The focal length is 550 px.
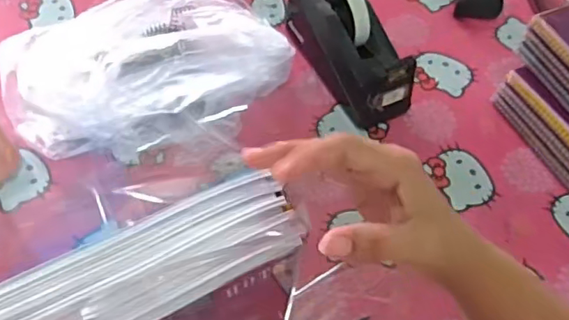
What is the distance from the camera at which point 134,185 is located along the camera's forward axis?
2.136 feet

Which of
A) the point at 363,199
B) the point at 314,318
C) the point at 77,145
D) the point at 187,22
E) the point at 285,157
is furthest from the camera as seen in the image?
the point at 187,22

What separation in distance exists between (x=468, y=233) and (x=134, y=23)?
561 mm

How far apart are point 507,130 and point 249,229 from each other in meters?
0.48

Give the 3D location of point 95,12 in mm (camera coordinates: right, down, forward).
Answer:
(-238, -185, 684)

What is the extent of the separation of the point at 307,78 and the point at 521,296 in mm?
462

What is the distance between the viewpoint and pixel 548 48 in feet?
2.13

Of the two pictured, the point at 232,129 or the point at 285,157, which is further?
the point at 232,129

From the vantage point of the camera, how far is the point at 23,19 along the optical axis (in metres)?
0.77

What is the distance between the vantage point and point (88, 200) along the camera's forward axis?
632 mm

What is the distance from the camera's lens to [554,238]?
2.078 feet

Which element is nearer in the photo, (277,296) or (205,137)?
(277,296)

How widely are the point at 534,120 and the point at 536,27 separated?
0.362 feet

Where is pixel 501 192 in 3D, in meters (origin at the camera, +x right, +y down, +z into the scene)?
(0.256, 0.038, 0.661)

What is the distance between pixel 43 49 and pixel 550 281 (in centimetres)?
63.1

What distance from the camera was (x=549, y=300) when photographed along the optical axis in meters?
0.34

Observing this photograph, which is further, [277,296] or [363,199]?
[277,296]

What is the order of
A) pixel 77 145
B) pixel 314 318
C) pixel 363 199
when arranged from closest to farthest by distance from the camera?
pixel 363 199 → pixel 314 318 → pixel 77 145

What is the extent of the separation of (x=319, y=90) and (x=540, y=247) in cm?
32.3

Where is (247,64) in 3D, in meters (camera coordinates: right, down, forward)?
(-0.044, -0.111, 0.641)

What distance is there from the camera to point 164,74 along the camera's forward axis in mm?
590

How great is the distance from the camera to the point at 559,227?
647 millimetres

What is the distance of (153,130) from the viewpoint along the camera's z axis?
2.135 feet
